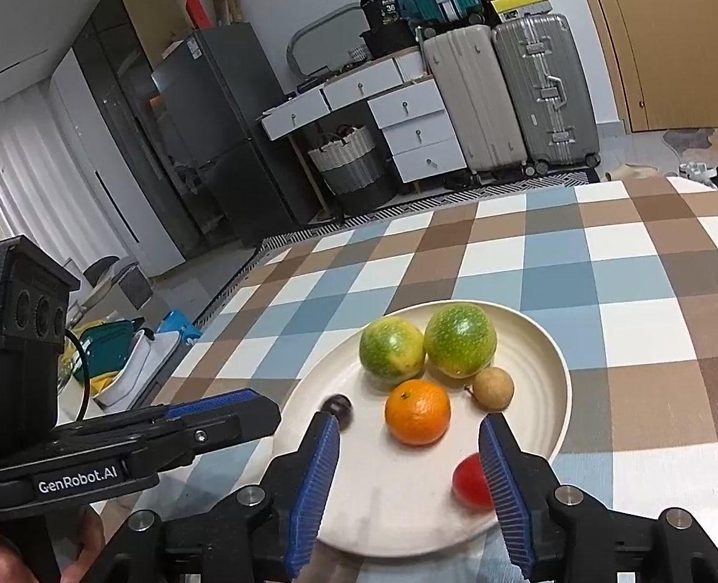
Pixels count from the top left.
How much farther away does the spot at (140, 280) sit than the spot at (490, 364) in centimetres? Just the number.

156

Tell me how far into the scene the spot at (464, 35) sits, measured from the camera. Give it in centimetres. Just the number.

150

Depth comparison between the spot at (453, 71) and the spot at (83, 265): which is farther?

spot at (83, 265)

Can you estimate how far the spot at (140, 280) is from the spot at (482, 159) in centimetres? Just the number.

192

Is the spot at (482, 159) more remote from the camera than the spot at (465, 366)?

Yep

